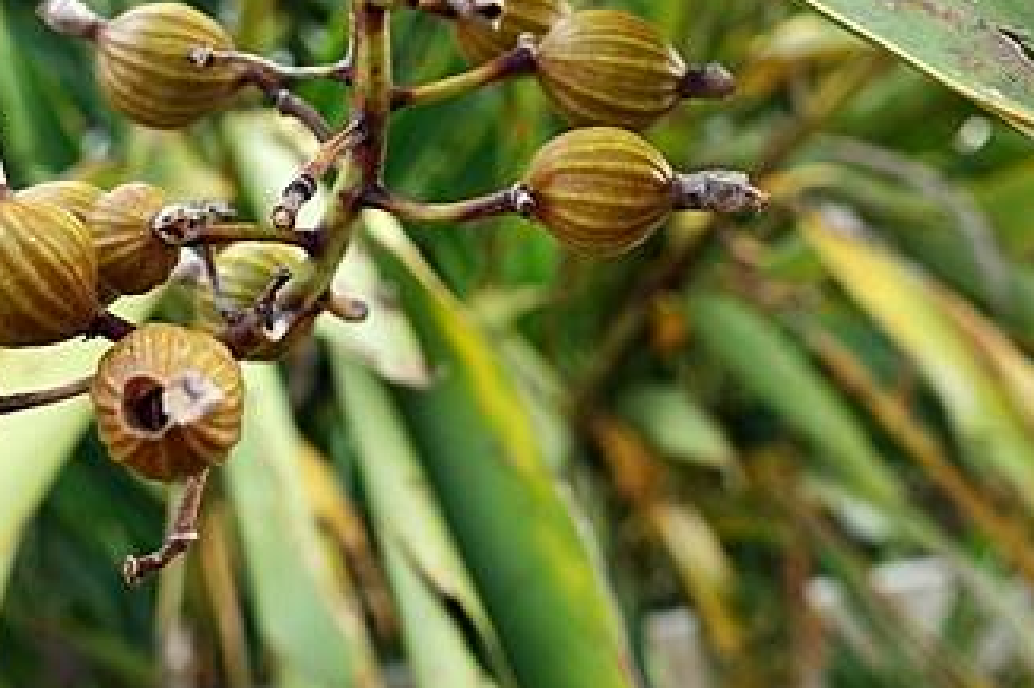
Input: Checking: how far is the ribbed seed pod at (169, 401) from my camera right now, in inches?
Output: 9.4 inches.
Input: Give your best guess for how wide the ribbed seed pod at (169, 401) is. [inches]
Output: 0.6 inches.
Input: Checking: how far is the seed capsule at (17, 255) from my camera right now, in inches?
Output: 9.7 inches.
